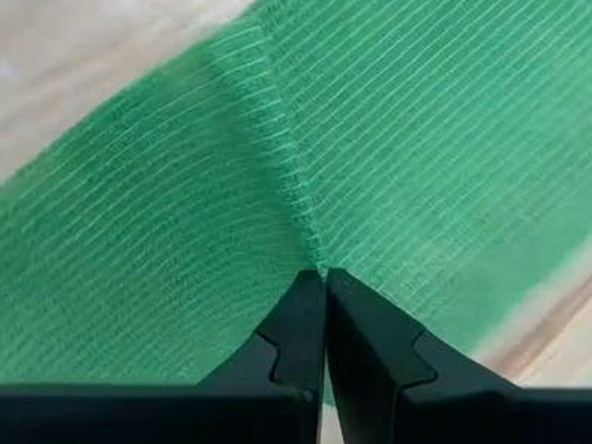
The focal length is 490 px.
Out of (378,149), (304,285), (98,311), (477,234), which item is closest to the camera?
(304,285)

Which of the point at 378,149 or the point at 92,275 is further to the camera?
the point at 378,149

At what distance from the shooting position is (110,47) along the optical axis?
9.5 cm

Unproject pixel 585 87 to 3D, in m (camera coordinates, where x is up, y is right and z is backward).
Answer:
(0.047, 0.102, -0.171)

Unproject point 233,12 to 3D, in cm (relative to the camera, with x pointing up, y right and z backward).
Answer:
(4.6, -1.4, -10.4)

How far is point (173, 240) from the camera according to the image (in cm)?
11.8

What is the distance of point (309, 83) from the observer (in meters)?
0.121

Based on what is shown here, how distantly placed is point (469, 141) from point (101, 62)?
11.1cm

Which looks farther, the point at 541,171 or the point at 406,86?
the point at 541,171

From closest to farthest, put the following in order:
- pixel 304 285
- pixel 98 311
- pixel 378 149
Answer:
1. pixel 304 285
2. pixel 98 311
3. pixel 378 149

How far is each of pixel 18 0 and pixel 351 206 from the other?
0.093 meters

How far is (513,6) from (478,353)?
135 millimetres

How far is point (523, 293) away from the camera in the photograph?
204mm

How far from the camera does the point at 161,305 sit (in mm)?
123

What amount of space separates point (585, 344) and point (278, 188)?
0.211 meters

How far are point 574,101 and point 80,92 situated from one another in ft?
0.529

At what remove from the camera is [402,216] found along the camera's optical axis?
0.498 ft

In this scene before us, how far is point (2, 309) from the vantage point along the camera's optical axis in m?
0.104

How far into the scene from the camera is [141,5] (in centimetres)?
9.5

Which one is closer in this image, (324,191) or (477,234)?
(324,191)

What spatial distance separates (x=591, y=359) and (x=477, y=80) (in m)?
0.195

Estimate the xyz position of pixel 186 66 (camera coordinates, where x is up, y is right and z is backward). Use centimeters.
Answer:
(3.4, -2.4, -10.4)

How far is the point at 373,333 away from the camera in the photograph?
0.243 feet
